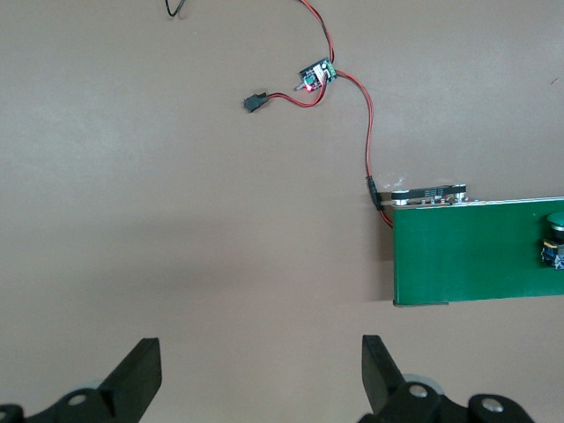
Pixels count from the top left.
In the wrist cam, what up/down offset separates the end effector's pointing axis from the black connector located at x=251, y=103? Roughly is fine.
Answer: Up 20 centimeters.
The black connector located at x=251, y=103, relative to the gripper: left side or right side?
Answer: Left.
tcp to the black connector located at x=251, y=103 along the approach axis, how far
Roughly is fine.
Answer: 38 centimeters.
